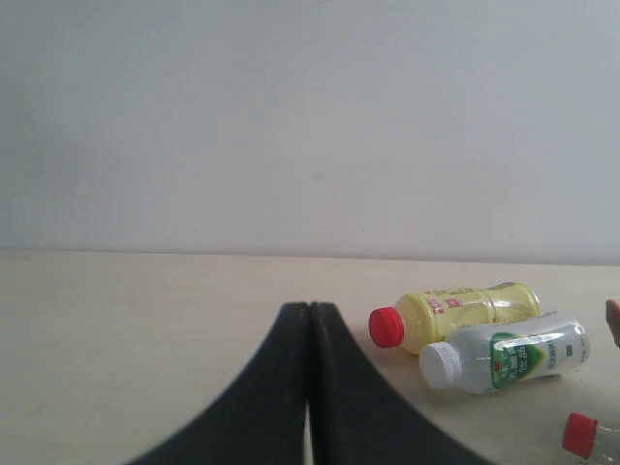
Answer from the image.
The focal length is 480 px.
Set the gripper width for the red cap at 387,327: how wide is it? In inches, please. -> 1.5 in.
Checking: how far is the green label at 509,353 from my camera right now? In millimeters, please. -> 444 mm.
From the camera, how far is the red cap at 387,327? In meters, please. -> 0.489 m.
